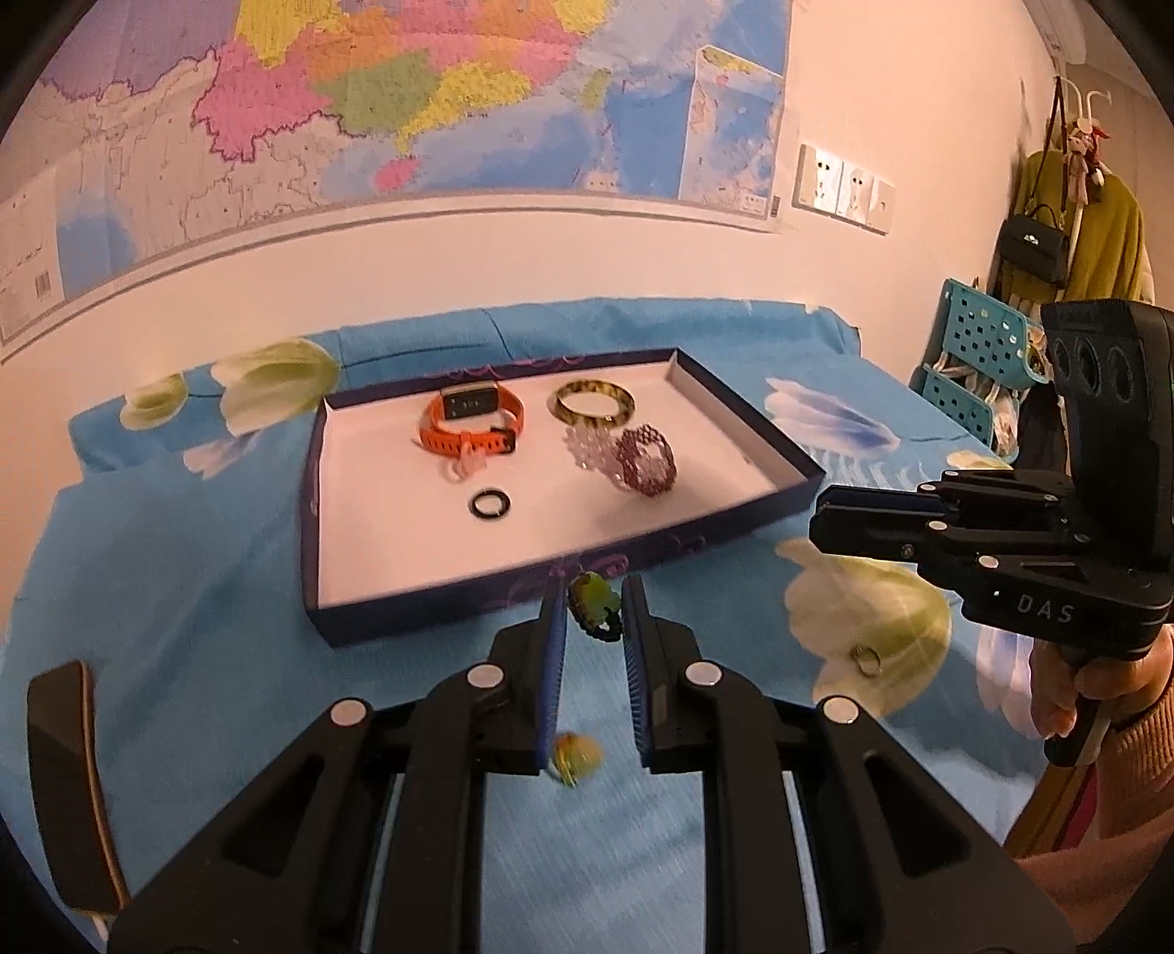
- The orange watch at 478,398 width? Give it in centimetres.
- 7.2cm
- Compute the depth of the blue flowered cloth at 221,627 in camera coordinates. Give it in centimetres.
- 16.1cm
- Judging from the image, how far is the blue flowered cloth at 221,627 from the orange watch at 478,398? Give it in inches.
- 9.0in
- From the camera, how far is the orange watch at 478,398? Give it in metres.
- 0.315m
